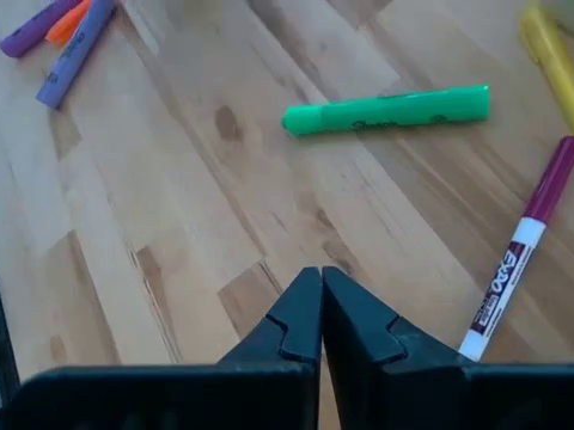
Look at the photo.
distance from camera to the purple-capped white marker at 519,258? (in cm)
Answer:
19.0 cm
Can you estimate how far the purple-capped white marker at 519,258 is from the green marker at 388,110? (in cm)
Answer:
10.6 cm
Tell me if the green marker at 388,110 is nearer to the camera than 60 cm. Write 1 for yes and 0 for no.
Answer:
1
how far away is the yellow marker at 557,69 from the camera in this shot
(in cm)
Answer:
20.3 cm
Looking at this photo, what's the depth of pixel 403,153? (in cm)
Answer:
23.1 cm
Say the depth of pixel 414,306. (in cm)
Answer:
21.0 cm
